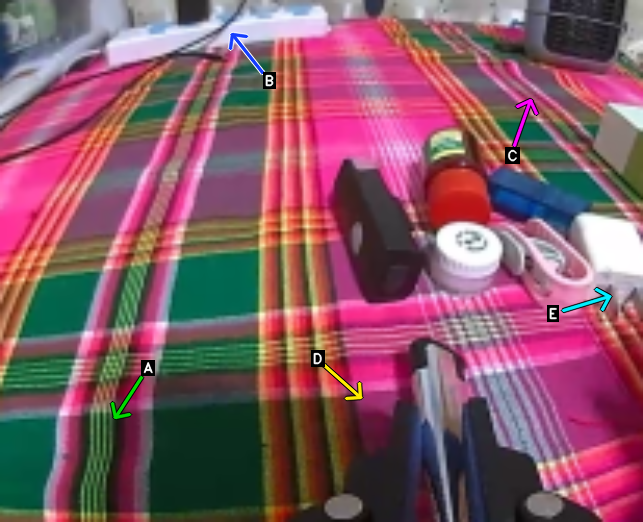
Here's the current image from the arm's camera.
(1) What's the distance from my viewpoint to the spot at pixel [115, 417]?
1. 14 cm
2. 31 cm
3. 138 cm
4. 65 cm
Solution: 1.
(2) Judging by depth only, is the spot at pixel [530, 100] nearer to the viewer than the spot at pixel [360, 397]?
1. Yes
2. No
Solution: 2.
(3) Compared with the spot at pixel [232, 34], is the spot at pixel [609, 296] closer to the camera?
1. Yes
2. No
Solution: 1.
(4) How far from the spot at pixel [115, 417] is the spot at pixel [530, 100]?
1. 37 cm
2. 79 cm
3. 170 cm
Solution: 1.
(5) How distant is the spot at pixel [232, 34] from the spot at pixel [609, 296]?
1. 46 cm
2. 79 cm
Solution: 1.
